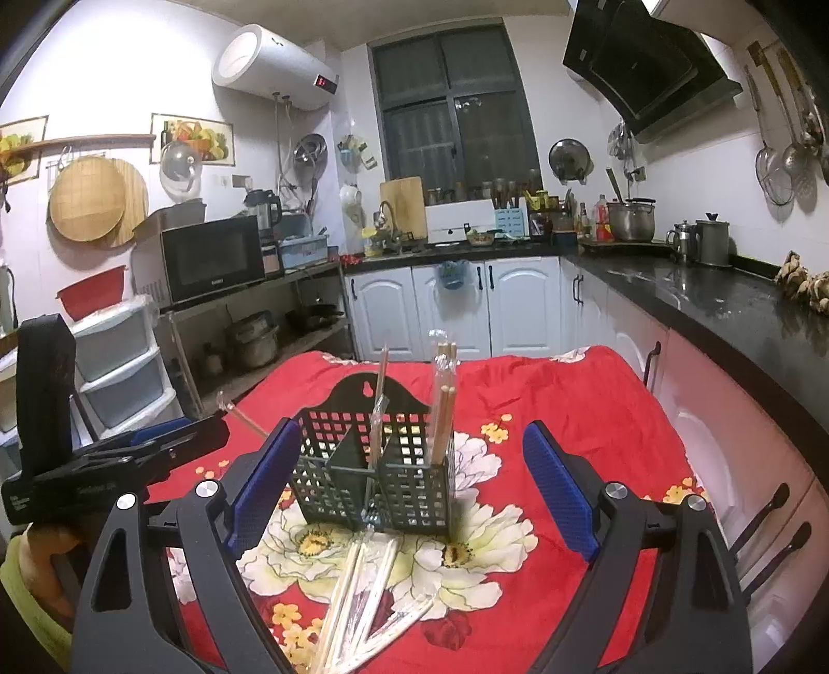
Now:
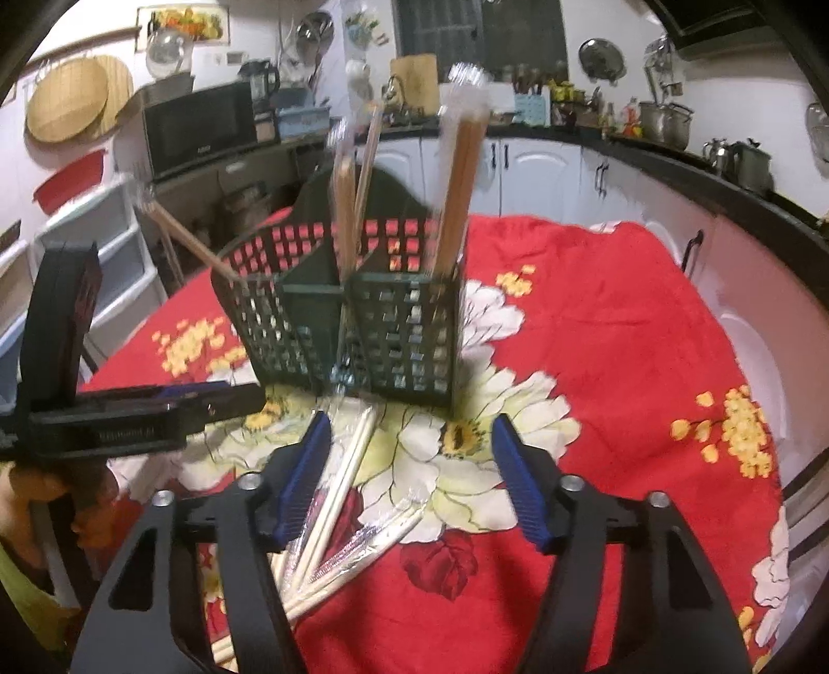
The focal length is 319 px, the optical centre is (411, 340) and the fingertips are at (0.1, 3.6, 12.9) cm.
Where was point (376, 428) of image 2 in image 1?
[398, 552]
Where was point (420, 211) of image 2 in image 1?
[420, 407]
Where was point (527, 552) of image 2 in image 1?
[504, 619]
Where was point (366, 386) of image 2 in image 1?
[389, 525]
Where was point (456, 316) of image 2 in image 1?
[447, 480]
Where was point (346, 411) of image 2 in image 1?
[376, 541]
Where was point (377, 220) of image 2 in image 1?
[390, 414]
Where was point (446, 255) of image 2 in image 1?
[438, 453]
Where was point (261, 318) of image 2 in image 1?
[311, 482]
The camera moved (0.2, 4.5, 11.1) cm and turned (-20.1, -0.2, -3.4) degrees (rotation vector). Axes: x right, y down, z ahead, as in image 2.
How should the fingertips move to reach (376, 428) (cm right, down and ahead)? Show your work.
Match in image 1: (398, 552)
Lens distortion: too large to triangulate
Depth ≈ 21.0 cm
Right of the camera ≈ -2.4 cm
Down from the camera ≈ 6.0 cm
From the fingertips = (right, down, depth) - fingertips = (-2.4, 6.0, 21.0) - (0.1, 3.6, 12.9) = (-2.5, 2.4, 8.1) cm
Would closing now pinch that exact spot? no
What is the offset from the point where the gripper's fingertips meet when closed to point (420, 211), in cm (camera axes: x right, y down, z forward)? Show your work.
Match in image 1: (420, 407)
Lens distortion: too large to triangulate
Depth ≈ 20.8 cm
Right of the camera ≈ 0.6 cm
Down from the camera ≈ -8.9 cm
From the fingertips = (right, down, depth) - fingertips = (0.6, -8.9, 20.8) - (0.1, 3.6, 12.9) = (0.5, -12.5, 7.9) cm
Would closing now pinch that exact spot? no
